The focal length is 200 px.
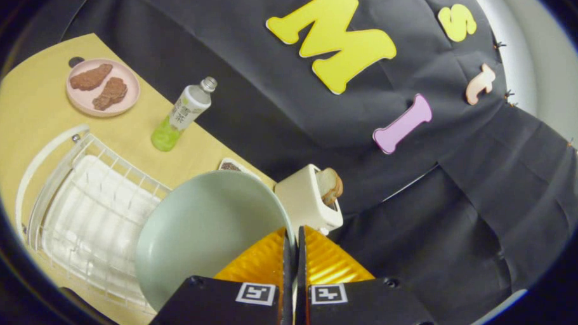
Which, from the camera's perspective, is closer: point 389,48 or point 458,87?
point 389,48

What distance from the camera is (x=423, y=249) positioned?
27.30 inches

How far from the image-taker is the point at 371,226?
972mm

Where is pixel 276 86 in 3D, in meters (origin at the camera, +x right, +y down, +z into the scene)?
(-0.043, -0.276, 0.611)

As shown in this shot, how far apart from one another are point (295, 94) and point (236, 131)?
25.6 centimetres

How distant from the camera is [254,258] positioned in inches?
4.17

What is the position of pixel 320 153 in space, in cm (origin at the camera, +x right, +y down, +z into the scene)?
(12.5, -3.9, 82.0)

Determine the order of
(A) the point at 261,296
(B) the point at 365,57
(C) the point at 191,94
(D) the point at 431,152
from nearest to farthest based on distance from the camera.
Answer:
(A) the point at 261,296 → (C) the point at 191,94 → (B) the point at 365,57 → (D) the point at 431,152

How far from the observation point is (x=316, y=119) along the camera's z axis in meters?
0.712

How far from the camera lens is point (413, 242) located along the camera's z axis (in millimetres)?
752

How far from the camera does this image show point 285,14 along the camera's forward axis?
17.42 inches

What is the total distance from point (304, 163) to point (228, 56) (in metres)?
0.552

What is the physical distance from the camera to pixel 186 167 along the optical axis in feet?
1.610

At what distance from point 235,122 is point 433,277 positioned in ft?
3.594

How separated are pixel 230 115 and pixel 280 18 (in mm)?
402

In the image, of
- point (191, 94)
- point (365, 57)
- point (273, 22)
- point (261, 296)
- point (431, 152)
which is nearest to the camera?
point (261, 296)

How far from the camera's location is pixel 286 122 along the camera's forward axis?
705 millimetres

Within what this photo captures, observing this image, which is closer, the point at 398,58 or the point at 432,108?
the point at 398,58

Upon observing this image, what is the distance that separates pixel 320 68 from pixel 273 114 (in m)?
0.240

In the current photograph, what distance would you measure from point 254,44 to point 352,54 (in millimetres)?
316

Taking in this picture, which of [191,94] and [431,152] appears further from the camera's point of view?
[431,152]

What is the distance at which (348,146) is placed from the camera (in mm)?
817

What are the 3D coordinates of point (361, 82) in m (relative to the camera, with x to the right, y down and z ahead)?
(0.254, -0.316, 0.630)
